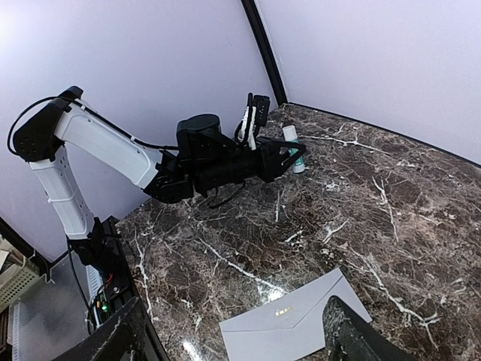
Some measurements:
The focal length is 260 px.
Q: Where do I need to move, side to side and up and down, to be pointing at the envelope in metres? Number only. Count right and up as positive.
A: +0.07, -0.26
Q: Along the approach vector, what's the offset from the TCP to the envelope in metres? Number only.
A: 0.15
